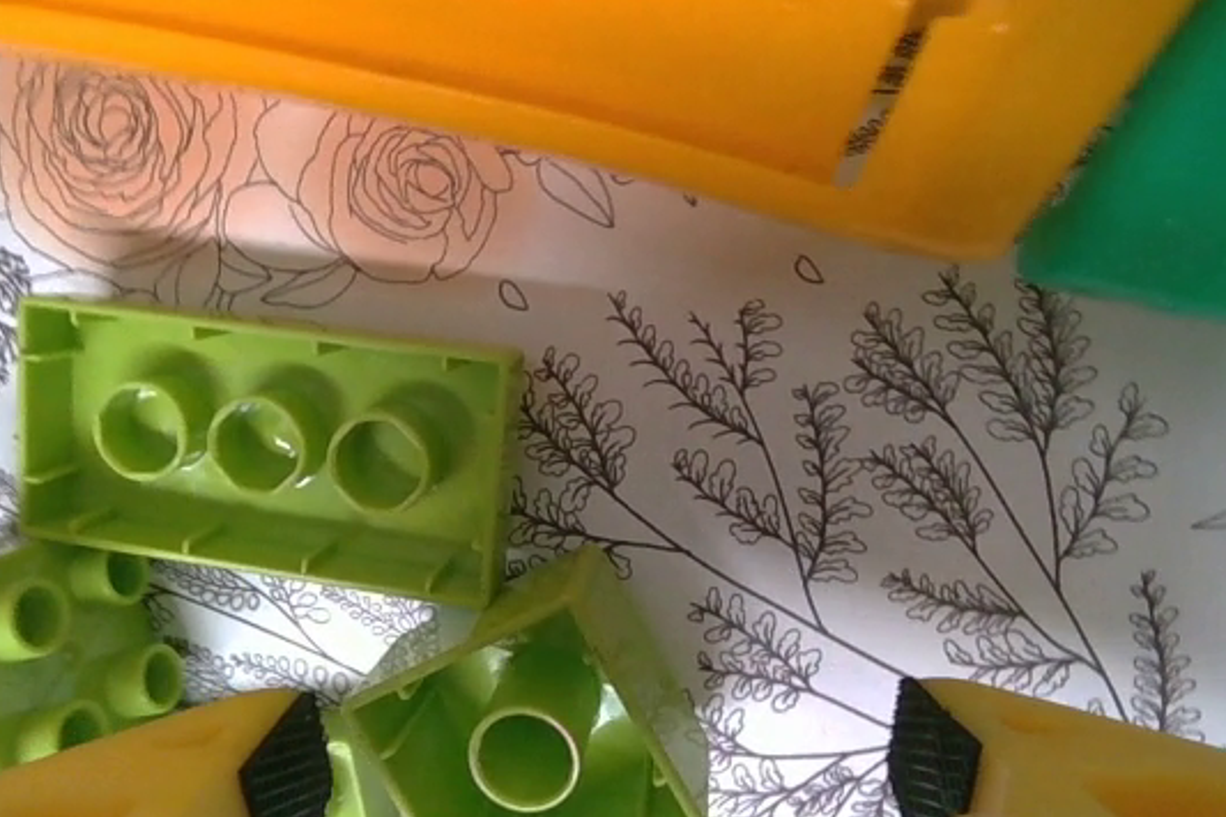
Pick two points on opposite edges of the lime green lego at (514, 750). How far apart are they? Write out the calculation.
Physical size ≈ 3.6 cm
Opposite edges: (398, 803), (672, 678)
Size in pixels = √((672 - 398)² + (803 - 678)²) = 301 px
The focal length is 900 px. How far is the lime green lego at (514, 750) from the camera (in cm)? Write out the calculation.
Depth = focal length · physical size / size in pixels = 900 · 3.6 / 301 = 10.8 cm
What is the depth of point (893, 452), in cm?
11.3
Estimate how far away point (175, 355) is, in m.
0.12
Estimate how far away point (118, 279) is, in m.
0.12
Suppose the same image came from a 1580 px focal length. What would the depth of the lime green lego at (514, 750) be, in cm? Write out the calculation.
Depth = focal length · physical size / size in pixels = 1580 · 3.6 / 301 = 18.9 cm
